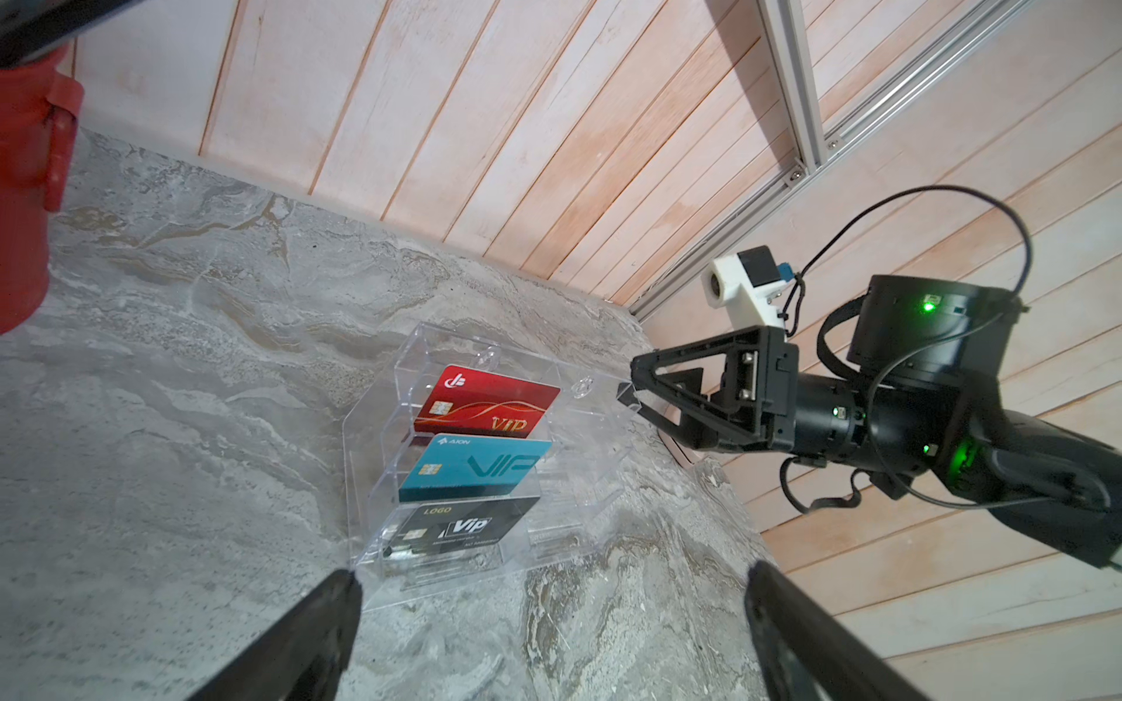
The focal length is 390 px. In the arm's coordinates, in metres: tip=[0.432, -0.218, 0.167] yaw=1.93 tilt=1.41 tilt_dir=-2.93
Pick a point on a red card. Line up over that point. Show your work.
Red card: pixel (486, 403)
Where the gripper would land: below the image
Error right in the image ≈ 0.009 m
Error up in the image ≈ 0.112 m
Image right, in the arm's axes = (cos(yaw), sin(yaw)) = (cos(1.93), sin(1.93)) = (-0.352, 0.936)
Image up, in the arm's axes = (-sin(yaw), cos(yaw)) = (-0.936, -0.352)
Move = error right · image right + error up · image up = 0.009 · (-0.352, 0.936) + 0.112 · (-0.936, -0.352) = (-0.108, -0.031) m
Goal = tip + move = (0.432, -0.218) + (-0.108, -0.031) = (0.324, -0.249) m
Length of the move = √((-0.108)² + (-0.031)²) = 0.112 m
Lined up before moving (within 0.02 m)? 0.112 ≥ 0.02, so no
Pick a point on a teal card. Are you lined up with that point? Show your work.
Teal card: pixel (474, 471)
Where the gripper would land: below the image
Error right in the image ≈ 0.022 m
Error up in the image ≈ 0.092 m
Image right, in the arm's axes = (cos(yaw), sin(yaw)) = (cos(1.93), sin(1.93)) = (-0.352, 0.936)
Image up, in the arm's axes = (-sin(yaw), cos(yaw)) = (-0.936, -0.352)
Move = error right · image right + error up · image up = 0.022 · (-0.352, 0.936) + 0.092 · (-0.936, -0.352) = (-0.094, -0.012) m
Goal = tip + move = (0.432, -0.218) + (-0.094, -0.012) = (0.338, -0.230) m
Length of the move = √((-0.094)² + (-0.012)²) = 0.095 m
Lined up (within 0.02 m)? 0.095 ≥ 0.02, so no
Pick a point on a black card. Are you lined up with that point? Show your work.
Black card: pixel (461, 528)
Where the gripper would land: below the image
Error right in the image ≈ 0.034 m
Error up in the image ≈ 0.075 m
Image right, in the arm's axes = (cos(yaw), sin(yaw)) = (cos(1.93), sin(1.93)) = (-0.352, 0.936)
Image up, in the arm's axes = (-sin(yaw), cos(yaw)) = (-0.936, -0.352)
Move = error right · image right + error up · image up = 0.034 · (-0.352, 0.936) + 0.075 · (-0.936, -0.352) = (-0.082, 0.005) m
Goal = tip + move = (0.432, -0.218) + (-0.082, 0.005) = (0.350, -0.213) m
Length of the move = √((-0.082)² + 0.005²) = 0.082 m
Lined up (within 0.02 m)? 0.082 ≥ 0.02, so no
